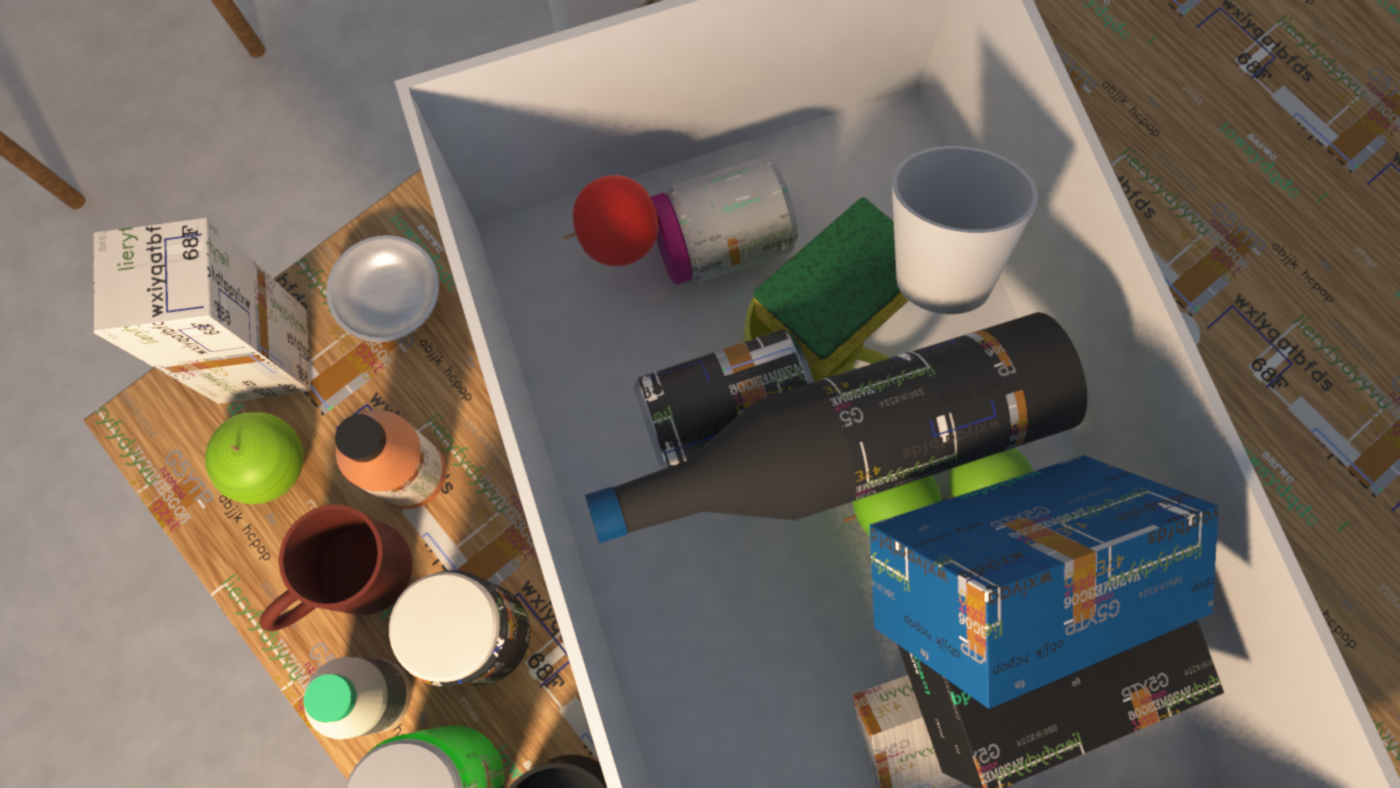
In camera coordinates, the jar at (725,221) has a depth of 0.822 metres.
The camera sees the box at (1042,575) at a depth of 0.555 metres.
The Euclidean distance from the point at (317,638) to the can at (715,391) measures 0.367 metres.
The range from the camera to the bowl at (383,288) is 0.887 metres.
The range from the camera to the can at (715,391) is 0.699 metres.
